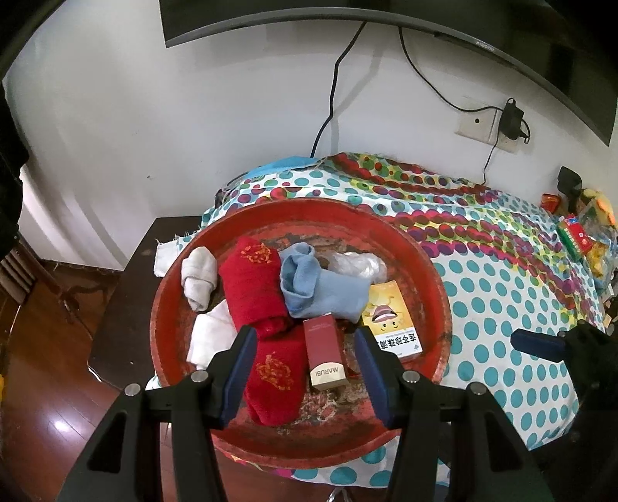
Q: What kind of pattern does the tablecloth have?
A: It is white with teal dots and has bands of multicoloured dots running across it.
Q: Quick one: the bag seen at (357, 265) or the box seen at (323, 357), which is farther out from the camera?
A: the bag
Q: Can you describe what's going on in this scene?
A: A round red tray holding rolled-up cloth items and a couple of small boxes sits on a table with a dotted cloth. Black gripper fingers reach in from the bottom of the view, and another dark gripper is at the right. Behind the table is a white wall with a dark screen, cables and a power outlet.
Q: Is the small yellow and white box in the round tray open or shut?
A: It looks shut.
Q: Estimate depth: the sock seen at (270, 371).
A: ~6.9 inches
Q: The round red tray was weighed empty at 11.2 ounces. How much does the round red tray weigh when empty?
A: The round red tray weighs 11.2 ounces when empty.
